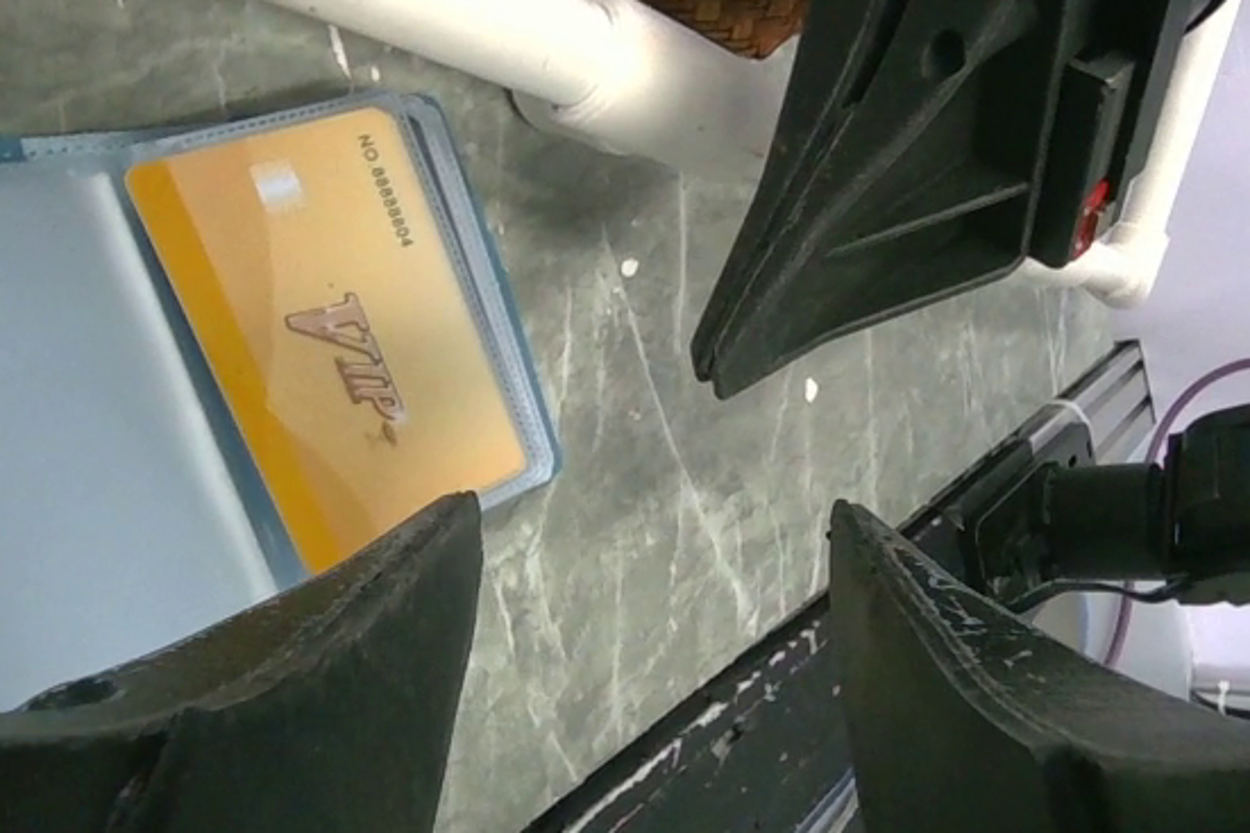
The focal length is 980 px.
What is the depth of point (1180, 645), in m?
0.765
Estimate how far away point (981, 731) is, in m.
0.072
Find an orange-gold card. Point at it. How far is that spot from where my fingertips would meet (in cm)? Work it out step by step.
Where the fingertips would meet: at (653, 518), depth ≈ 14.9 cm
Orange-gold card: at (291, 228), depth ≈ 19.7 cm
Ahead = object depth - fingertip depth = 19.7 - 14.9 = 4.8 cm
Right of the fingertips ≈ -7.5 cm
Down from the fingertips ≈ -5.3 cm
Straight-line distance = sqrt(ahead^2 + right^2 + down^2) = sqrt(4.8^2 + (-7.5)^2 + (-5.3)^2) = 10.4 cm
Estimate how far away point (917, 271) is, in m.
0.223
